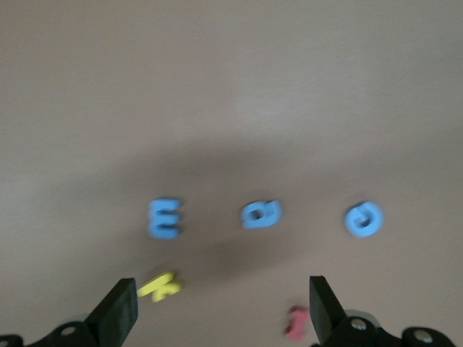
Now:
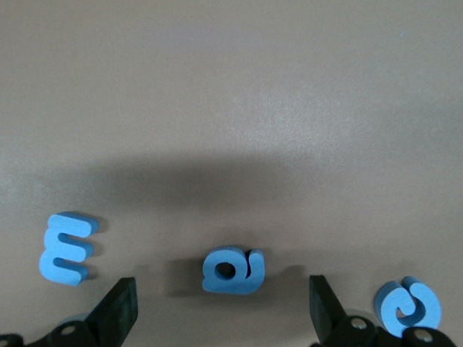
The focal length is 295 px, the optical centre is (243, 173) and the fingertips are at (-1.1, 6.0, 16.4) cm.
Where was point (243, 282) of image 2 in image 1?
[267, 219]
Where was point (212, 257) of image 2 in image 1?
[247, 208]
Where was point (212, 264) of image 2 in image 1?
[247, 212]
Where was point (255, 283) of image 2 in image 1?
[274, 218]
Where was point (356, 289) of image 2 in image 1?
[331, 212]
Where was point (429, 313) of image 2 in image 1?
[374, 218]
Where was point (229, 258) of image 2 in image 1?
[257, 207]
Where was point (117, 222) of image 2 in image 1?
[190, 197]
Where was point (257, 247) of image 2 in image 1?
[273, 199]
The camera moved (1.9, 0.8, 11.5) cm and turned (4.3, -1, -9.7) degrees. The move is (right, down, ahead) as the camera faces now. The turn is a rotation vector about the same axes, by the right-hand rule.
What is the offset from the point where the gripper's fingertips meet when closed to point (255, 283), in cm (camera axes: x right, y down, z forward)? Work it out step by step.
Match in image 1: (274, 218)
Lens distortion: small
With the camera's turn undone = (274, 218) rotated by (-4.3, 1, 9.7) degrees = (270, 246)
Parallax in y = 246 - 283 = -37 px
Pixels from centre = 246 - 173 = 73 px
Depth = (focal length * move down - pixels from centre * move ahead) / parallax = (295 * 0.8 - 73 * 11.5) / (-37) = (236 - 839.5) / (-37) = -603.5 / (-37) = 16.3 cm
Right of the camera = (x - centre x) * depth / focal length = (255 - 243) * 16.3 / 295 = 0.7 cm
Down from the camera = (y - centre y) * depth / focal length = (283 - 173) * 16.3 / 295 = 6.1 cm
Offset = (right, down, depth) - fingertips = (0.7, 6.1, 16.3) - (-1.1, 6.0, 16.4) = (1.8, 0.1, -0.1) cm
Is that point where the fingertips would close? yes
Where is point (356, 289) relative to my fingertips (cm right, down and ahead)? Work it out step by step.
Match in image 1: (331, 212)
Lens distortion: small
With the camera's turn undone = (331, 212) rotated by (-4.3, 1, 9.7) degrees = (328, 250)
Parallax in y = 250 - 289 = -39 px
Pixels from centre = 250 - 173 = 77 px
Depth = (focal length * move down - pixels from centre * move ahead) / parallax = (295 * 0.8 - 77 * 11.5) / (-39) = (236 - 885.5) / (-39) = -649.5 / (-39) = 16.7 cm
Right of the camera = (x - centre x) * depth / focal length = (356 - 243) * 16.7 / 295 = 6.4 cm
Down from the camera = (y - centre y) * depth / focal length = (289 - 173) * 16.7 / 295 = 6.6 cm
Offset = (right, down, depth) - fingertips = (6.4, 6.6, 16.7) - (-1.1, 6.0, 16.4) = (7.5, 0.6, 0.3) cm
Is that point where the fingertips would close? no
